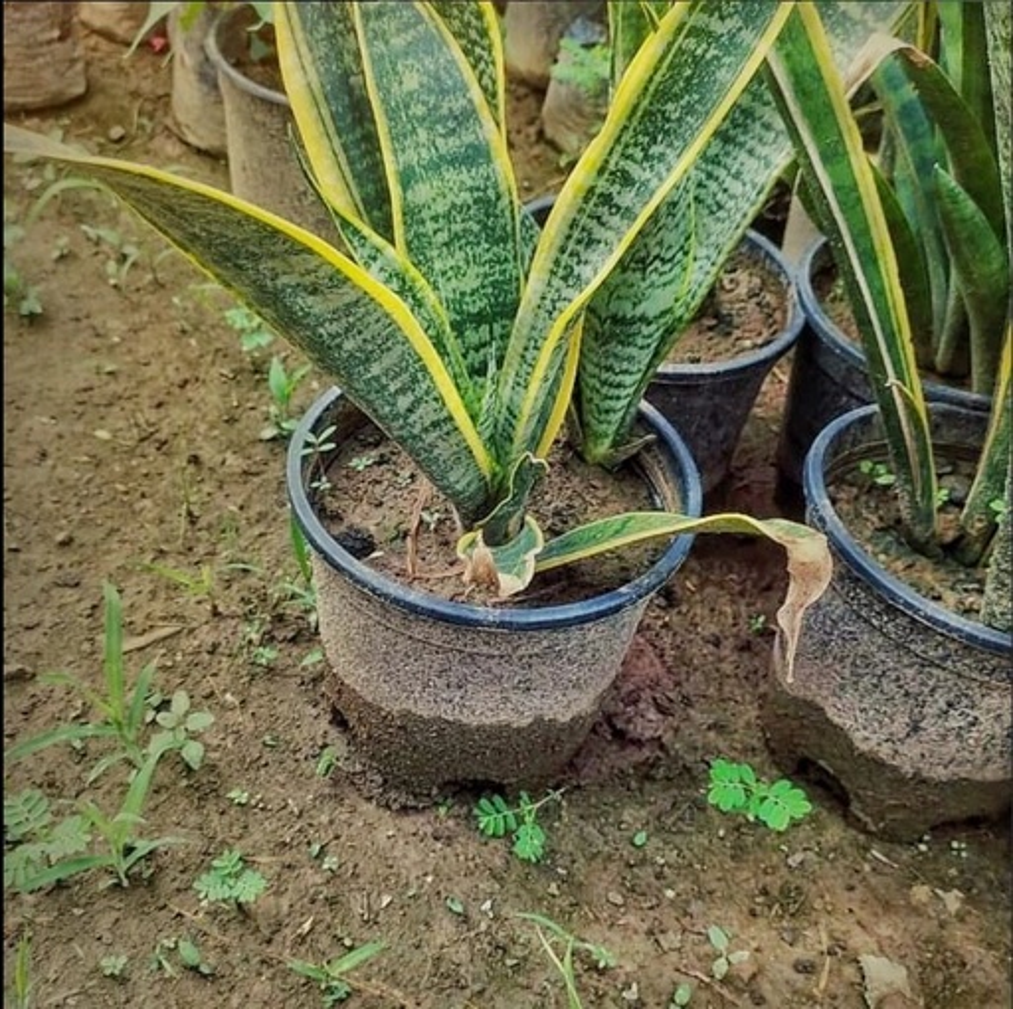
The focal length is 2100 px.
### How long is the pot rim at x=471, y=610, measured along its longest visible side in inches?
7.4 inches

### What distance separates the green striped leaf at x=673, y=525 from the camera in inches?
40.1 inches

